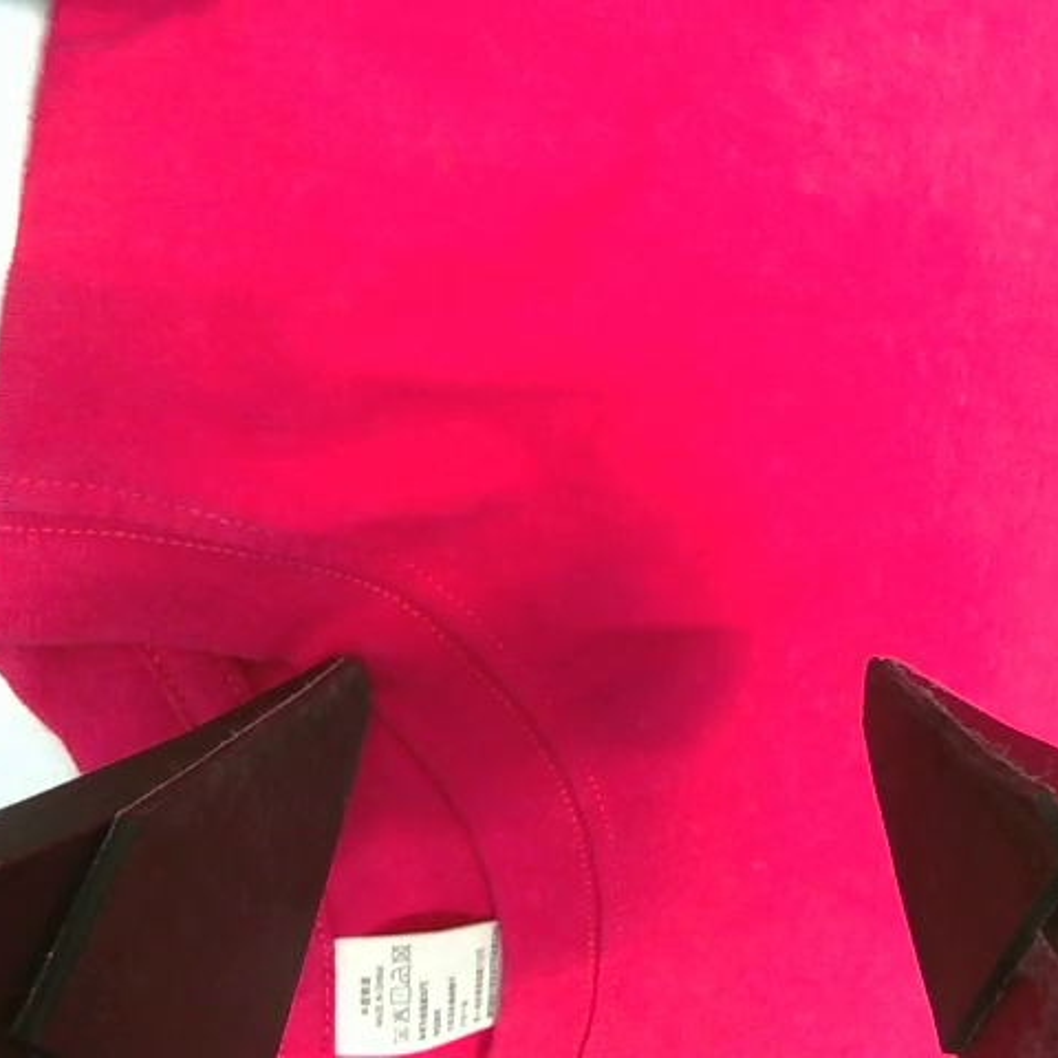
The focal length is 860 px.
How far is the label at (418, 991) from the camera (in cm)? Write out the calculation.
Real size ≈ 3.0 cm
Endpoints: (336, 1001), (496, 982)
Size in pixels = sqrt((496 - 336)^2 + (1001 - 982)^2) = 161 px
Depth = focal length * real size / size in pixels = 860 * 3.0 / 161 = 16.0 cm
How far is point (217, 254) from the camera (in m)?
0.130
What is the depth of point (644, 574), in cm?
16.5
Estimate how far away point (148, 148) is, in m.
0.125
